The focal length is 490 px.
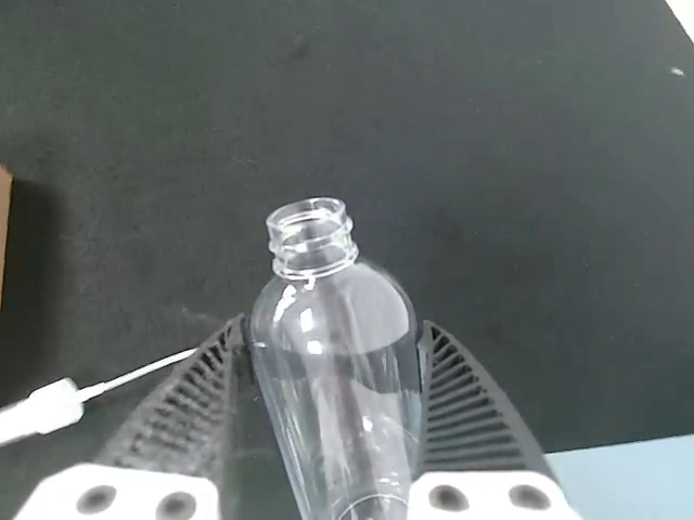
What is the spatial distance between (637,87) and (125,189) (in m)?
0.356

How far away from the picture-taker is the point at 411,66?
34.8 centimetres

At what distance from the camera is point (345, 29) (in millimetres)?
355

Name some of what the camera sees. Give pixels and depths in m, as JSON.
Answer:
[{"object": "bare bottle", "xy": [331, 325], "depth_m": 0.117}]

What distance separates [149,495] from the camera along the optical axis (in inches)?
2.98

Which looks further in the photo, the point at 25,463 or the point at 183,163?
the point at 183,163

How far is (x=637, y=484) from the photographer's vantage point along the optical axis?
0.273m

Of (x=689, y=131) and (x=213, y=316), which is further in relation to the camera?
(x=689, y=131)

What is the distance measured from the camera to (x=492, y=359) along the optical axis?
0.291 metres

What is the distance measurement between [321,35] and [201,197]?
0.485 feet

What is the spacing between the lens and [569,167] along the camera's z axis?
1.081 ft

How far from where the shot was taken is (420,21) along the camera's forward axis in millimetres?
361

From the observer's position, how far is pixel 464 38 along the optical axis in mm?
358

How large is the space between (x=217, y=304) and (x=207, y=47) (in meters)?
0.185

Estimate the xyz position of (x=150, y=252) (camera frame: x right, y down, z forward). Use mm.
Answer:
(-115, -2, 300)

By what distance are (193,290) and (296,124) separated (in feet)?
0.424

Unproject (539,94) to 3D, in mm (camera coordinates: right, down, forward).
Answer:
(139, -113, 345)

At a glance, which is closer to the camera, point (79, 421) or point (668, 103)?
point (79, 421)
